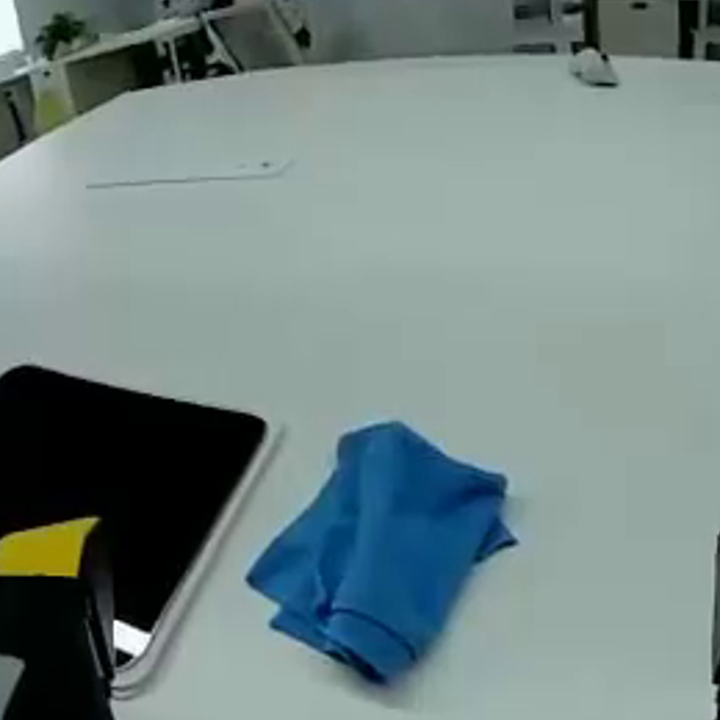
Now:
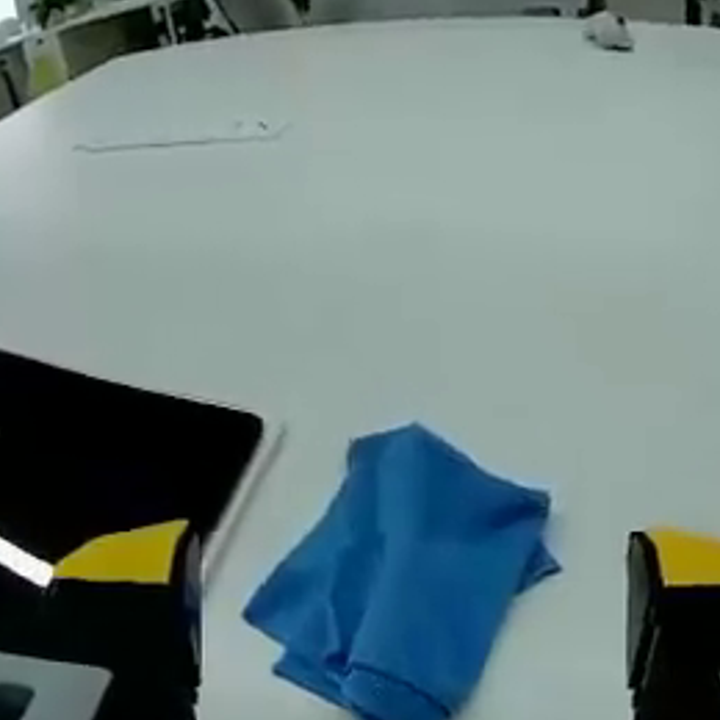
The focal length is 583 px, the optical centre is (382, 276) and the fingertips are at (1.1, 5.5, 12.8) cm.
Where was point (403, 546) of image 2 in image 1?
[378, 522]
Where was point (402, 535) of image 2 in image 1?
[379, 513]
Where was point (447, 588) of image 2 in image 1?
[414, 557]
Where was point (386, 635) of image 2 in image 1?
[362, 594]
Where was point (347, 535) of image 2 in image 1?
[334, 514]
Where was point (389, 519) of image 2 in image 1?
[368, 500]
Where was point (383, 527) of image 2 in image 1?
[363, 507]
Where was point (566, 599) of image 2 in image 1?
[521, 567]
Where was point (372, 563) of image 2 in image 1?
[352, 537]
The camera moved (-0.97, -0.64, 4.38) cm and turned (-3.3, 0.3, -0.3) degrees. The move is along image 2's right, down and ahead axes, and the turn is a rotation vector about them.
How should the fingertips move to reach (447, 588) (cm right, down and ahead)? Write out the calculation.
Same point in image 1: (414, 557)
Lens distortion: too large to triangulate
Estimated depth ≈ 16.7 cm
Right of the camera ≈ 2.1 cm
Down from the camera ≈ 10.0 cm
Offset = (right, down, depth) − fingertips = (2.1, 10.0, 16.7) − (1.1, 5.5, 12.8) = (1.0, 4.5, 3.9) cm
Between the fingers? no
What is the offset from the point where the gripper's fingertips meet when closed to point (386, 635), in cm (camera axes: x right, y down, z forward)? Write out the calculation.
Same point in image 1: (362, 594)
Lens distortion: too large to triangulate
Estimated depth ≈ 14.8 cm
Right of the camera ≈ 0.1 cm
Down from the camera ≈ 10.6 cm
Offset = (right, down, depth) − fingertips = (0.1, 10.6, 14.8) − (1.1, 5.5, 12.8) = (-1.0, 5.1, 2.0) cm
Between the fingers? no
